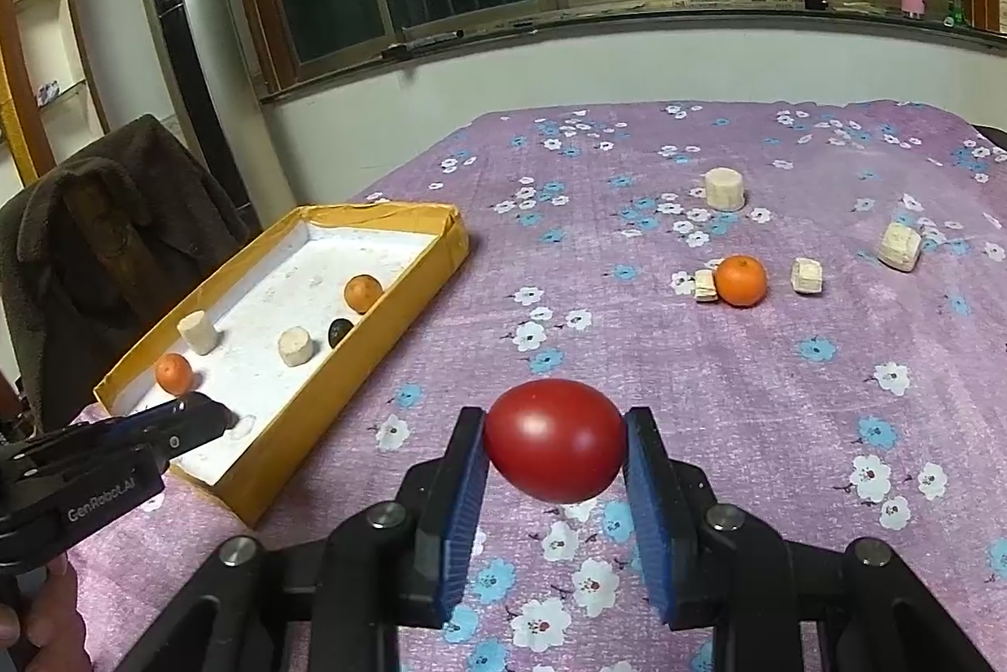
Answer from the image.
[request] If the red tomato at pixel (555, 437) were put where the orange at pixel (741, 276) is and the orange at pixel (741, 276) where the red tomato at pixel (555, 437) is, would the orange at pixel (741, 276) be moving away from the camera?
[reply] no
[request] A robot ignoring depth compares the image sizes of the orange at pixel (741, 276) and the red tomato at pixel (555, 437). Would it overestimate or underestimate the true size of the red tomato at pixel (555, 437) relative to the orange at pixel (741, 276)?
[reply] overestimate
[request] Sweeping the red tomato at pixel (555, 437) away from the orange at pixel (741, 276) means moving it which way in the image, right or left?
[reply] left
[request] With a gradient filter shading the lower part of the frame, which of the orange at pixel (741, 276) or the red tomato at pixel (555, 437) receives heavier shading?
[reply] the red tomato
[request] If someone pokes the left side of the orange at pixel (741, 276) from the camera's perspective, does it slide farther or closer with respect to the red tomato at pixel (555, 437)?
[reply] farther
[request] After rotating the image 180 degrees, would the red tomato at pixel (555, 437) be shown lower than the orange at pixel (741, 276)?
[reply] no
